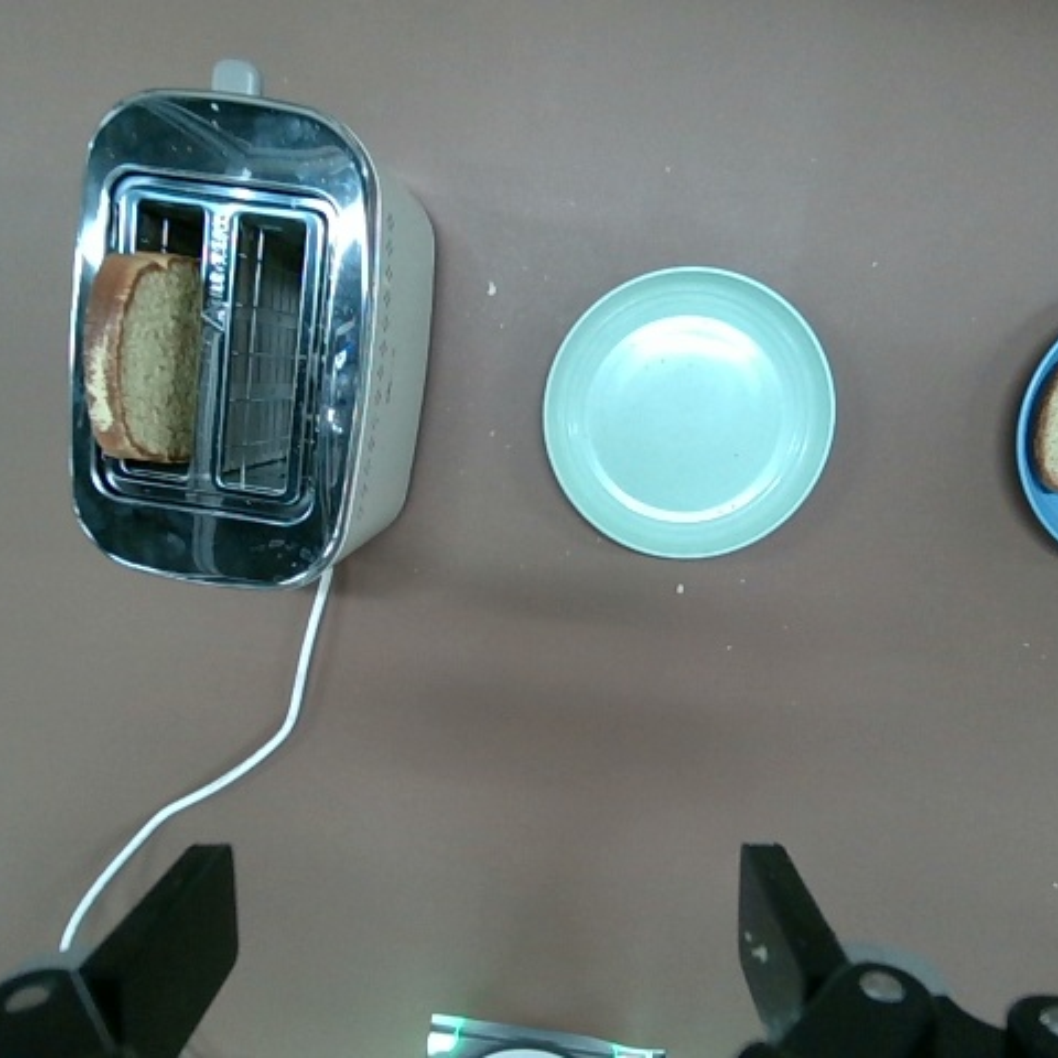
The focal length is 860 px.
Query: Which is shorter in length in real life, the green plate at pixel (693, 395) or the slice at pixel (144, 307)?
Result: slice
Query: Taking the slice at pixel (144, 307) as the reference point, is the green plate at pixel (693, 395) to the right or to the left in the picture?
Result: right
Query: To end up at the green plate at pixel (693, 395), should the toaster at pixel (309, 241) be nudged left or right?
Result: right
